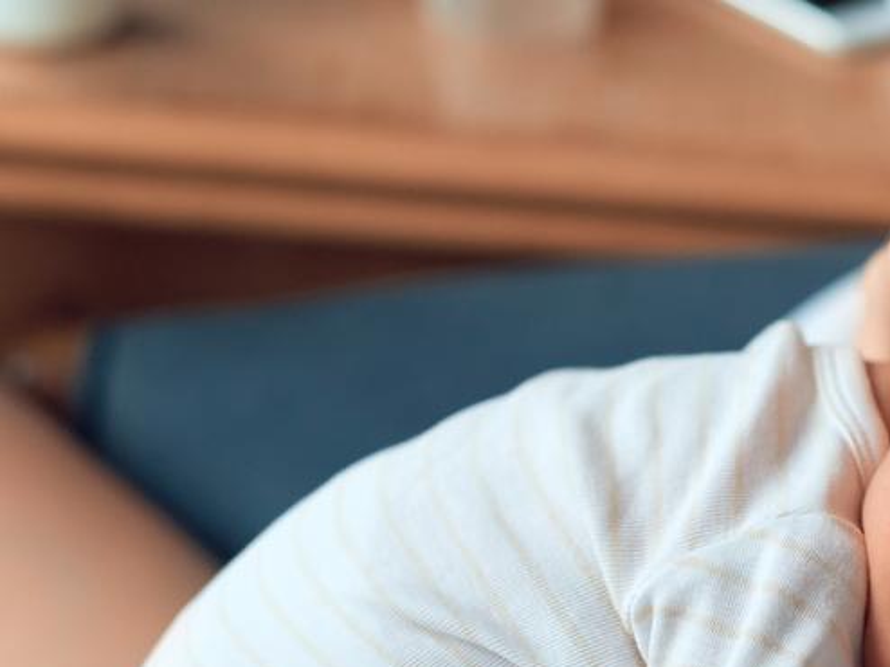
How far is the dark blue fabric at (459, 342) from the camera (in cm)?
111.0
